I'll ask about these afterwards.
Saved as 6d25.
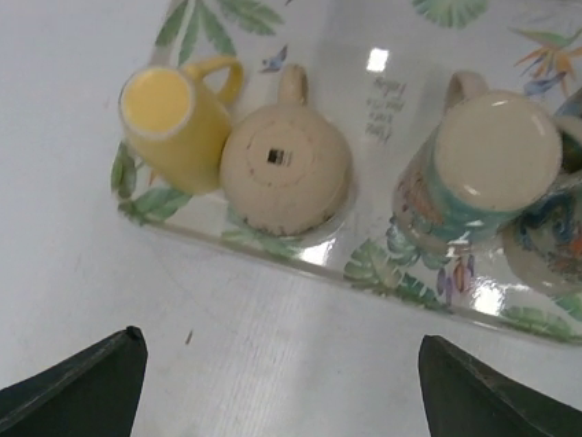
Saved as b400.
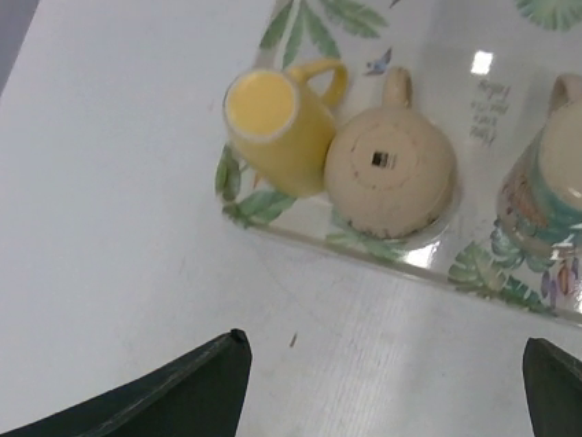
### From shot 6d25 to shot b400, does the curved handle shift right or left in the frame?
Right

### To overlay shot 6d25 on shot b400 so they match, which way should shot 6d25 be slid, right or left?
Right

